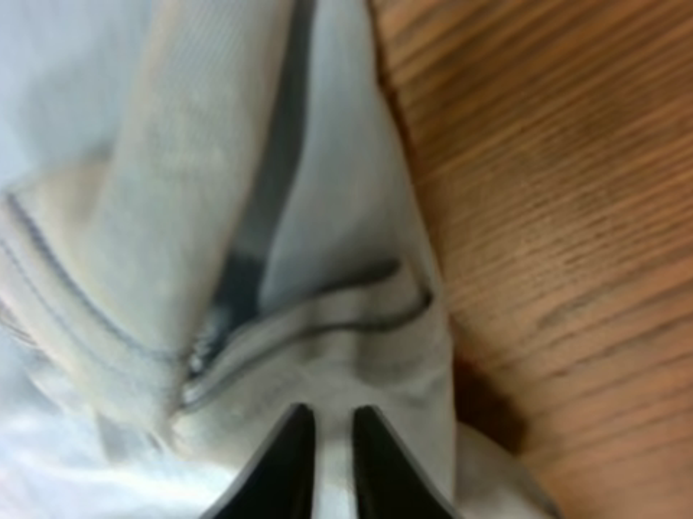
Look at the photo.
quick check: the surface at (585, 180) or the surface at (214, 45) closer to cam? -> the surface at (214, 45)
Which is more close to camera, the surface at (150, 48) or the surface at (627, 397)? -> the surface at (150, 48)
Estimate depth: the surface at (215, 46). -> 9.2 cm
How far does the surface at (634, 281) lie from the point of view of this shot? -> 12.3 cm
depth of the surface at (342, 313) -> 12.6 cm
